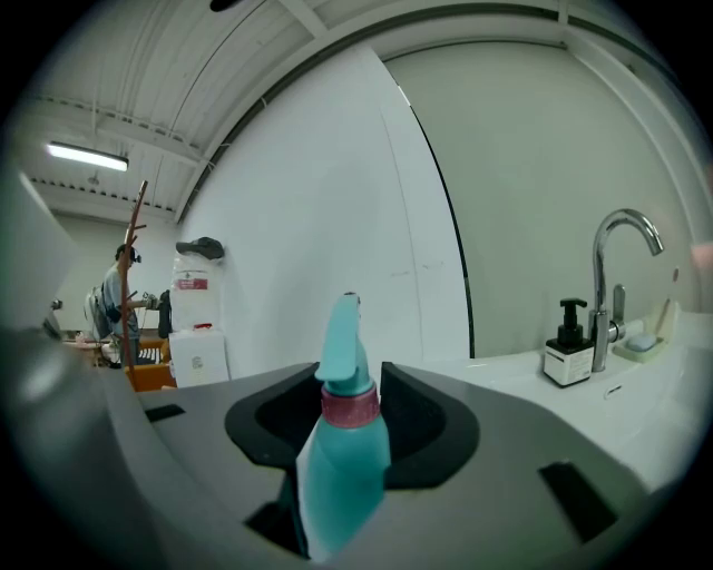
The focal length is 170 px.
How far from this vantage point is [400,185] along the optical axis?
0.38 m

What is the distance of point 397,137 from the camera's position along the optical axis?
1.268 feet

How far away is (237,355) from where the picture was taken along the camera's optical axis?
67.2cm

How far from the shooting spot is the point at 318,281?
465mm

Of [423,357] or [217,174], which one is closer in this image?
[423,357]

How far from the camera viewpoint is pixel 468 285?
13.15 inches

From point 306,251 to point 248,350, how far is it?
0.52 metres

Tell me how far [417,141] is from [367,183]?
181 millimetres

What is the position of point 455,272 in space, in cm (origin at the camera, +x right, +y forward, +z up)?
(19.7, 31.1, 1.9)

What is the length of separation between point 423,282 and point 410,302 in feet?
0.17

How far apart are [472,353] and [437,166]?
1.453 ft

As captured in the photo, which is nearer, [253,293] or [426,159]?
[426,159]

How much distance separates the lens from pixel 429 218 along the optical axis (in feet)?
1.11

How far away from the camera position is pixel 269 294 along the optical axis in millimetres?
569

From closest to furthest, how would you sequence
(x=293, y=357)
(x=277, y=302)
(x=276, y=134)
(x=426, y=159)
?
(x=426, y=159)
(x=293, y=357)
(x=277, y=302)
(x=276, y=134)

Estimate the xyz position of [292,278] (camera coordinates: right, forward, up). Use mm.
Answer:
(-207, 515, 8)

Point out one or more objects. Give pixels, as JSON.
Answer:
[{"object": "bottle", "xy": [344, 445]}]

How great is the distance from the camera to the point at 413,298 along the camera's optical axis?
1.131 ft
